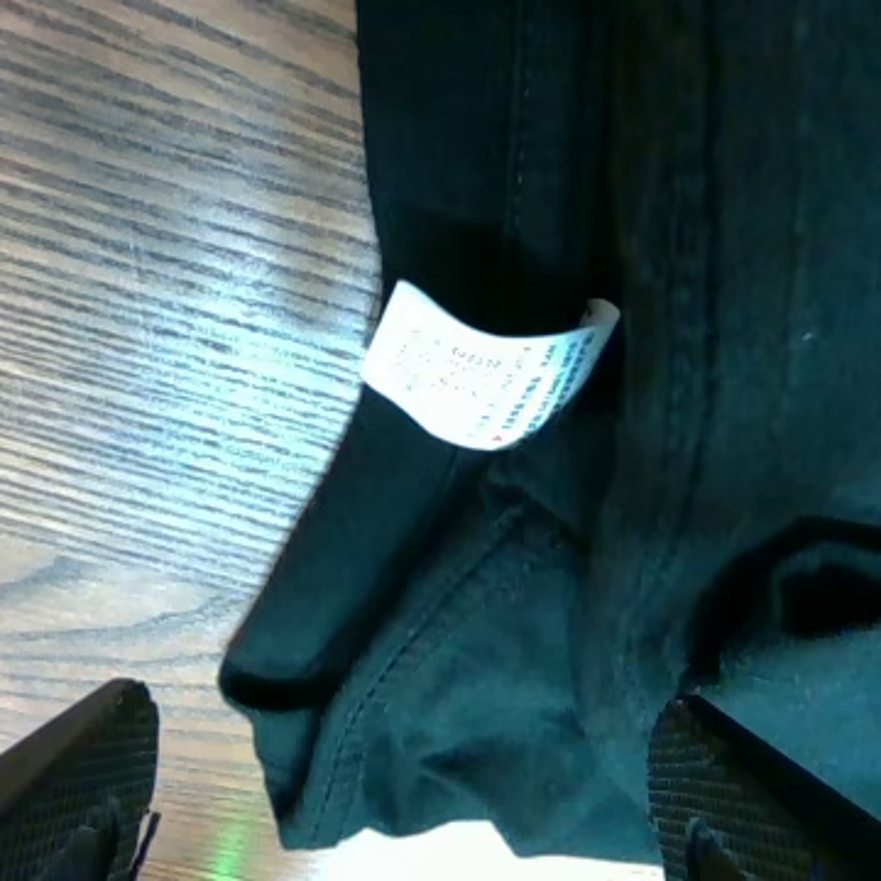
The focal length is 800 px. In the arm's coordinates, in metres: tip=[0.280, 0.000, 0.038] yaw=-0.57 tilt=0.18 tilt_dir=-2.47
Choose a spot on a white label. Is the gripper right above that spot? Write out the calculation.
White label: pixel (480, 382)
Going straight down, the gripper lands at: (422, 482)
Gap right in the image ≈ 0.008 m
Gap up in the image ≈ 0.025 m
Image right, in the arm's axes = (cos(yaw), sin(yaw)) = (cos(-0.57), sin(-0.57)) = (0.842, -0.540)
Image up, in the arm's axes = (-sin(yaw), cos(yaw)) = (0.540, 0.842)
Move = gap right * image right + gap up * image up = 0.008 * (0.842, -0.540) + 0.025 * (0.540, 0.842) = (0.020, 0.017) m
Goal = tip + move = (0.280, 0.000) + (0.020, 0.017) = (0.300, 0.017) m
Distance to move = sqrt(0.020^2 + 0.017^2) = 0.026 m
Lined up (within 0.02 m)? 0.026 >= 0.02, so no
